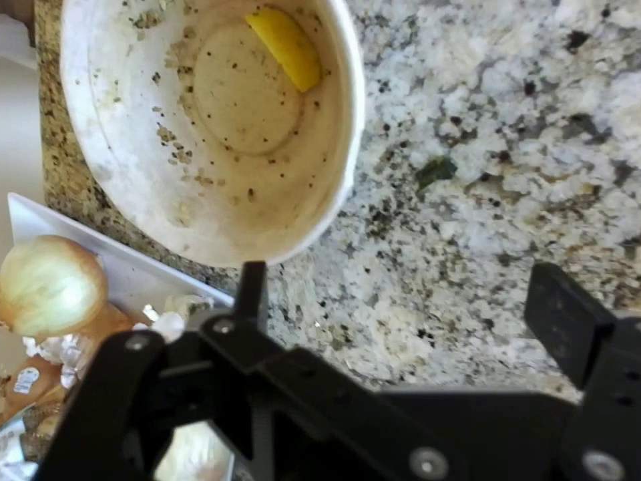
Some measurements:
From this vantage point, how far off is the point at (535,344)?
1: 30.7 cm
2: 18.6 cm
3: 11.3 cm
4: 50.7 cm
1: 30.7 cm
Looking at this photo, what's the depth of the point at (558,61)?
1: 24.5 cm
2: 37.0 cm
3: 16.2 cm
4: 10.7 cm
1: 24.5 cm
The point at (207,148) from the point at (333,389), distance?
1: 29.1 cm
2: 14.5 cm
1: 29.1 cm
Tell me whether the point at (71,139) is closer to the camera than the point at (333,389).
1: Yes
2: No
2: No
